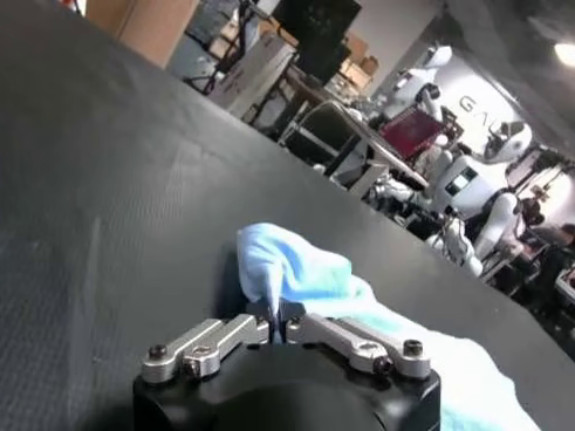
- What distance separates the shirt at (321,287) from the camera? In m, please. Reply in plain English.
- Around 0.26 m.
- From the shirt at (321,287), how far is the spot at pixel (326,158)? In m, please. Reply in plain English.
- Estimated: 3.96 m.
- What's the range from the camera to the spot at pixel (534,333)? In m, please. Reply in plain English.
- It's roughly 0.75 m from the lens.
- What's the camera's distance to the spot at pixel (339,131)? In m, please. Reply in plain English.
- Somewhere near 3.98 m.
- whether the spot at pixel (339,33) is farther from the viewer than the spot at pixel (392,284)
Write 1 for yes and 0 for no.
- 1
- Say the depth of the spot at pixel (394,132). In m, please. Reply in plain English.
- It's 1.98 m away.
